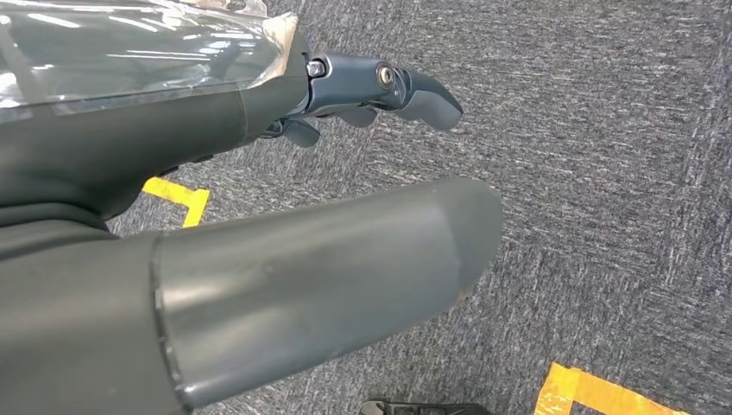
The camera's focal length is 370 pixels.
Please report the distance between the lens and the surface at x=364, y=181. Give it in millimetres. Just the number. 445
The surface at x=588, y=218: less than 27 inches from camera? yes
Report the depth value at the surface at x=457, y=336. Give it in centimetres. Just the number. 37.6
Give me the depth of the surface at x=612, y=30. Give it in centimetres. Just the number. 39.6
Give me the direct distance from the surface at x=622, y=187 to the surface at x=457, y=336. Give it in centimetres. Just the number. 21.9
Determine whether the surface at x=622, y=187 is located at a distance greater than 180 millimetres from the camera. yes
